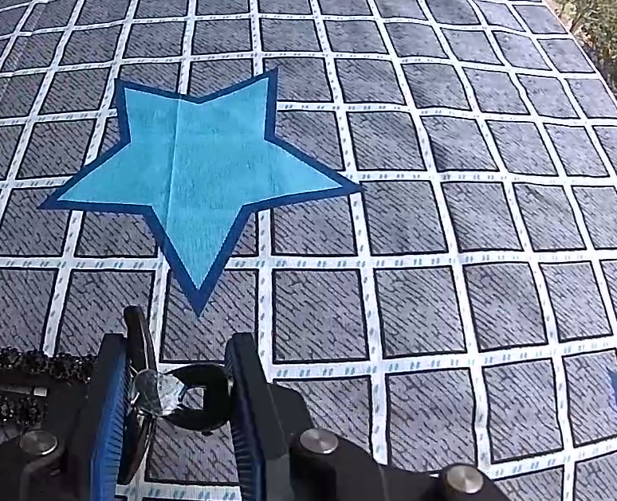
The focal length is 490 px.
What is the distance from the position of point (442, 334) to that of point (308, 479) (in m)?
0.116

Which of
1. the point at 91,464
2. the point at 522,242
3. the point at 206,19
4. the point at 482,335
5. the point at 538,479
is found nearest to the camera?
the point at 91,464

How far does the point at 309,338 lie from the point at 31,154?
15.6cm

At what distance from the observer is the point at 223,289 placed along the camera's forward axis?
180 millimetres

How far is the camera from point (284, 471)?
7.5 cm

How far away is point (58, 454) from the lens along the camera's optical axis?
0.067 meters

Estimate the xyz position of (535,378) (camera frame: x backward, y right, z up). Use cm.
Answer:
(-17.5, 9.2, -4.9)

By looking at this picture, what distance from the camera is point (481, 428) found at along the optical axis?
164mm

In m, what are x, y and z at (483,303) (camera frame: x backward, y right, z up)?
(-0.191, 0.072, -0.022)

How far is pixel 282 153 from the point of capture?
21.9 cm

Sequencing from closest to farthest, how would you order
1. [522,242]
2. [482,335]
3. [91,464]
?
1. [91,464]
2. [482,335]
3. [522,242]

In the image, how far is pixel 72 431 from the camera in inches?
2.92

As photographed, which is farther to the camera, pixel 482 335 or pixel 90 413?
pixel 482 335

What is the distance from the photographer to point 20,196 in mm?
192

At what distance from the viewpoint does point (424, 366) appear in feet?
0.563

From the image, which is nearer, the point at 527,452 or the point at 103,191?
the point at 527,452

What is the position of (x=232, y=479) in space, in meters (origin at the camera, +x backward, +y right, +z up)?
(-0.144, -0.021, -0.073)

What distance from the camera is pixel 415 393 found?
16.6 centimetres

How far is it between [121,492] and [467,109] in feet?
0.786

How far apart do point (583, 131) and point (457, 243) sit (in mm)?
132

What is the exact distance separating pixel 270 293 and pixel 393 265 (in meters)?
0.051

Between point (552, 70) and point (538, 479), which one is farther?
point (552, 70)

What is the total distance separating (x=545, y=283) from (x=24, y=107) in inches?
10.62
